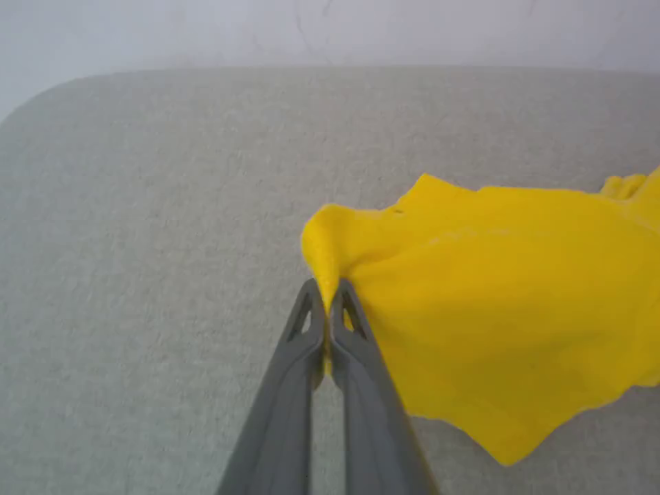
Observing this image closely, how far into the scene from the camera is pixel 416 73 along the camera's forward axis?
0.306m

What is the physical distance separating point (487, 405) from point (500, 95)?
0.853ft

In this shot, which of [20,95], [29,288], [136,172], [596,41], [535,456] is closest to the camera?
[535,456]

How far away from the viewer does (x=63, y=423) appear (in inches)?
6.29

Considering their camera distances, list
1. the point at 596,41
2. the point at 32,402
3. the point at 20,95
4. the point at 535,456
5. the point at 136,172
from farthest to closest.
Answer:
1. the point at 20,95
2. the point at 596,41
3. the point at 136,172
4. the point at 32,402
5. the point at 535,456

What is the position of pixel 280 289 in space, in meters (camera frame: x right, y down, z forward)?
(-0.027, 0.023, 0.188)

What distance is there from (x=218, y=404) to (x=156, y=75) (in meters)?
0.314

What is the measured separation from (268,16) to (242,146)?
0.770 feet

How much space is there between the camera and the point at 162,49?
0.424m

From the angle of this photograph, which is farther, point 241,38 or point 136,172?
point 241,38

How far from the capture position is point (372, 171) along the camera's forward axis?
231mm

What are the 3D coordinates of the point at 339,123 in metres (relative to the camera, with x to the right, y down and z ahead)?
(0.007, -0.098, 0.264)

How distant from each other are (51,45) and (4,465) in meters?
0.494

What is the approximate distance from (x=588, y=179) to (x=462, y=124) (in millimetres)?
96

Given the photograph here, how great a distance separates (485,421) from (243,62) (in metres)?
0.474

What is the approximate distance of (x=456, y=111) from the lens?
0.269 metres

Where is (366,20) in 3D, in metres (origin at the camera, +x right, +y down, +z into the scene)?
(0.042, -0.267, 0.385)

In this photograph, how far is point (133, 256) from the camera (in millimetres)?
204

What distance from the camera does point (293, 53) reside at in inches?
16.75

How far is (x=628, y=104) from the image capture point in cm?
27.5

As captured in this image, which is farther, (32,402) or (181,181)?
(181,181)

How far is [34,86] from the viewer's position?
1.542 ft

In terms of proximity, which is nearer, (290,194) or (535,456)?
(535,456)
